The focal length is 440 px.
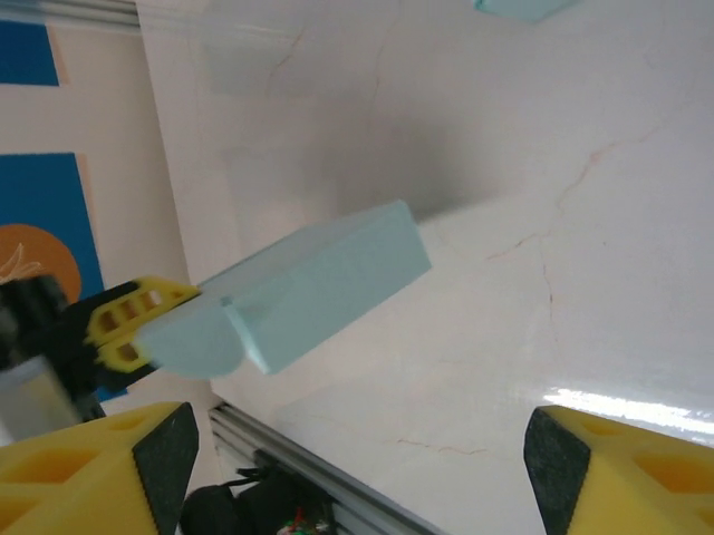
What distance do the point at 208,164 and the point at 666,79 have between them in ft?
1.765

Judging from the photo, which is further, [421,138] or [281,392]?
[281,392]

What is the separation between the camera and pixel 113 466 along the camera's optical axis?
65 millimetres

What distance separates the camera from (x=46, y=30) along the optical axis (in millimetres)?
704

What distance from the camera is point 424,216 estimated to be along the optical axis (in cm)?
30.0

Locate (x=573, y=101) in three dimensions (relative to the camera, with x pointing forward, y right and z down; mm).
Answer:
(208, 105, -79)

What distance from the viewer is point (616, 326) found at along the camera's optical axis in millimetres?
212

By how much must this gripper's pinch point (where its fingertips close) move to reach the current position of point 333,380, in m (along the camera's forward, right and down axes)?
(0.344, -0.023, 0.079)

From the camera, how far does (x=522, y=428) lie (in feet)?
0.877

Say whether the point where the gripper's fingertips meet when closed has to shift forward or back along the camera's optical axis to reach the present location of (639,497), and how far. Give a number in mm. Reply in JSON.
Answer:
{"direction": "back", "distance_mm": 36}

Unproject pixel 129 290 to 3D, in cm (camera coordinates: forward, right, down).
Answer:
(24.1, -12.4, 1.3)

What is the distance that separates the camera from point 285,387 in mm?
531

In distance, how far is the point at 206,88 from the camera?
0.553m

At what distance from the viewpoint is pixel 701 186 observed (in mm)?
176

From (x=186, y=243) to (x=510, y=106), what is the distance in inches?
25.02

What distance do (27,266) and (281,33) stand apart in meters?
0.562

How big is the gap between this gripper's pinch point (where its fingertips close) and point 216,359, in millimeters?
120

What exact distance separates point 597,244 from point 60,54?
2.806ft

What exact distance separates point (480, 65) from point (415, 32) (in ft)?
0.187

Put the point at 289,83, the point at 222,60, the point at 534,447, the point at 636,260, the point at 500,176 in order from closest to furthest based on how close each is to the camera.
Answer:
the point at 534,447 < the point at 636,260 < the point at 500,176 < the point at 289,83 < the point at 222,60

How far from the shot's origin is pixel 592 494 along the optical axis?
0.069 metres

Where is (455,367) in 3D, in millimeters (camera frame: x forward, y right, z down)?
(302, 69, 69)

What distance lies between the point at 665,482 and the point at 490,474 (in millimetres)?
251

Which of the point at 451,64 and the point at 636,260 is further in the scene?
the point at 451,64

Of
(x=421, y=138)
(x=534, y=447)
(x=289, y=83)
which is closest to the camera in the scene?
(x=534, y=447)

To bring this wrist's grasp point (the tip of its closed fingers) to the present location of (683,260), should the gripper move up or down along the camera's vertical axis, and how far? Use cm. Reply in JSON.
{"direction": "up", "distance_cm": 3.7}
